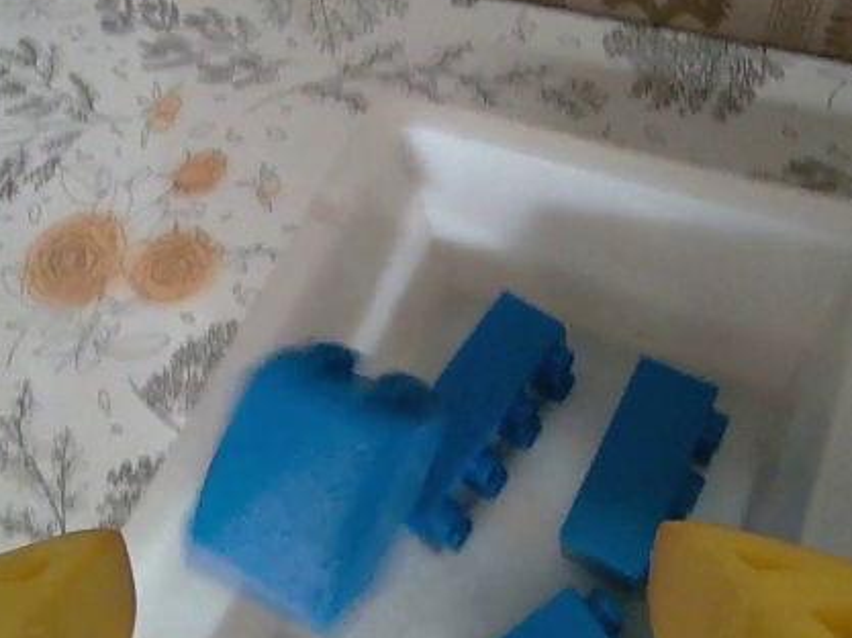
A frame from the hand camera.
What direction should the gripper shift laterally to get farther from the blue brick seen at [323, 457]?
right
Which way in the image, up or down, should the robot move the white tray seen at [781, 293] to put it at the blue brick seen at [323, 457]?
down
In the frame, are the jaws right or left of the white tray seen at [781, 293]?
left
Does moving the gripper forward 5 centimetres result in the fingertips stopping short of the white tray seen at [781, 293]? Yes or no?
yes
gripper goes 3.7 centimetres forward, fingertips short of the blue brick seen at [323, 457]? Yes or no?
yes
